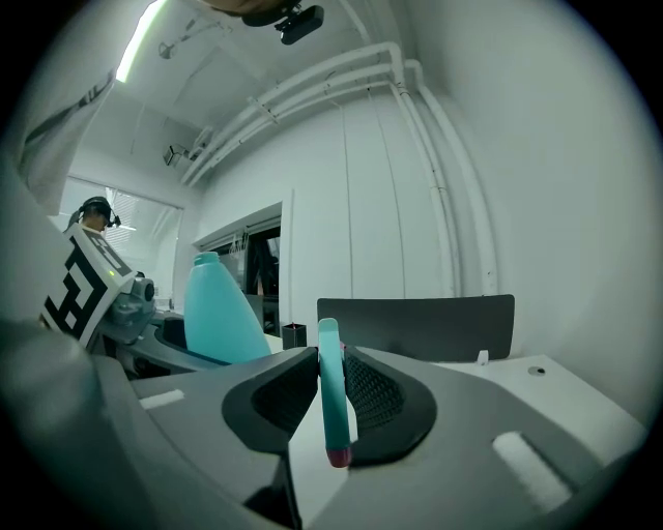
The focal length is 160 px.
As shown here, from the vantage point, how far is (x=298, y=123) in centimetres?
121.9

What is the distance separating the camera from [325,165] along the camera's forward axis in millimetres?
1035

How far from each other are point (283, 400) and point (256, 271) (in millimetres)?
1829

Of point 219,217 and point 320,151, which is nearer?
point 320,151

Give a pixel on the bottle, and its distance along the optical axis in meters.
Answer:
[220,310], 0.115 meters

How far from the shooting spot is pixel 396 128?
0.831 meters

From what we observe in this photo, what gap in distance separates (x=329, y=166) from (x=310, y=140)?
41.2cm

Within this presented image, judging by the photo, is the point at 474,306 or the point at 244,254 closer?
the point at 474,306

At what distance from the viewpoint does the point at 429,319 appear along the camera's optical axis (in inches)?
18.77

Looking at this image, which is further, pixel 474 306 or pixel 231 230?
pixel 231 230

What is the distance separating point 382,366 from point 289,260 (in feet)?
3.471

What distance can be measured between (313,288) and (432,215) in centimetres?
82.2

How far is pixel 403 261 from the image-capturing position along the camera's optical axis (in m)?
0.787

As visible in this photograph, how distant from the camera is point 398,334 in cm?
52.6

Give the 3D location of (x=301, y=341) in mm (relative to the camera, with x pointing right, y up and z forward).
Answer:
(-142, -355, 683)

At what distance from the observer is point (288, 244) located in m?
1.083

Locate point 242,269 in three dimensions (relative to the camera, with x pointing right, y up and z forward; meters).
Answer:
(-1.030, -0.050, 1.662)

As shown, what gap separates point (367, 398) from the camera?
0.243 feet
